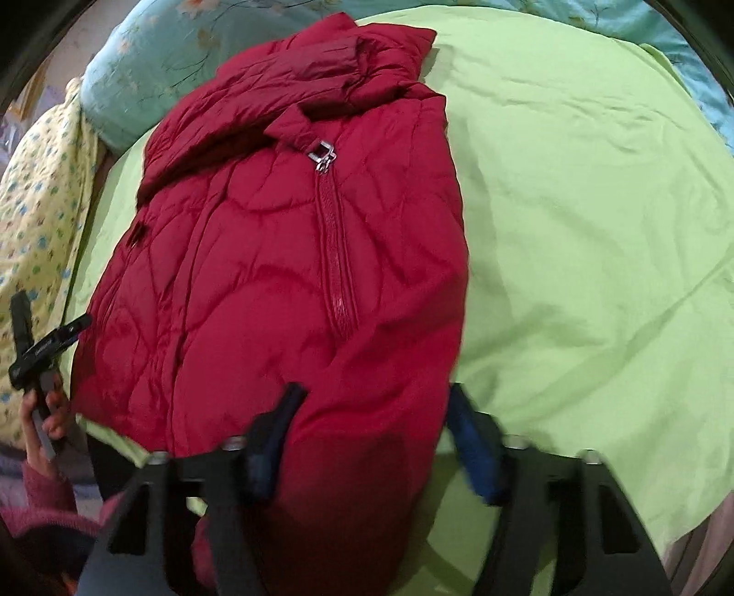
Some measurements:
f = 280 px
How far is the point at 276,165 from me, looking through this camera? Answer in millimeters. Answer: 213
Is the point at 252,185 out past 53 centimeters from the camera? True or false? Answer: False.
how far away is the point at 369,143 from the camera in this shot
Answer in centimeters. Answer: 17.1
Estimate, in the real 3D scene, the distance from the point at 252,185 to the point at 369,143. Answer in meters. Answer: 0.111
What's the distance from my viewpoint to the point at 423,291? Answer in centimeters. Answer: 10.5
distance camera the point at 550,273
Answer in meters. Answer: 0.127
